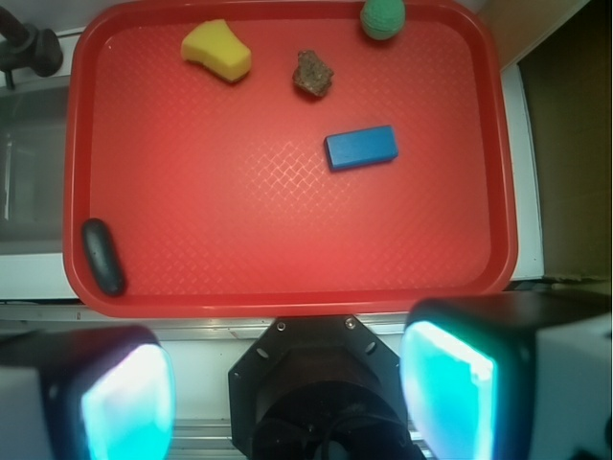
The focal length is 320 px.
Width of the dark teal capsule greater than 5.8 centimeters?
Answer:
No
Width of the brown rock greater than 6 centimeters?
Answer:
No
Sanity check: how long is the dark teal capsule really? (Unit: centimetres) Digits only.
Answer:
7.1
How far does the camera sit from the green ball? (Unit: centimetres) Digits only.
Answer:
27.3
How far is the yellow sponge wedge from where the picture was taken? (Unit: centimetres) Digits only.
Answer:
28.0
